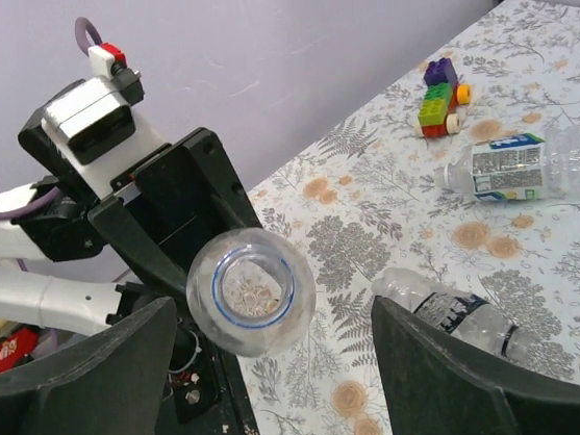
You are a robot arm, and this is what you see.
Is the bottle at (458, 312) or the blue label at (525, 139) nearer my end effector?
the bottle
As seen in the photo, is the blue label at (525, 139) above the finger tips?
yes
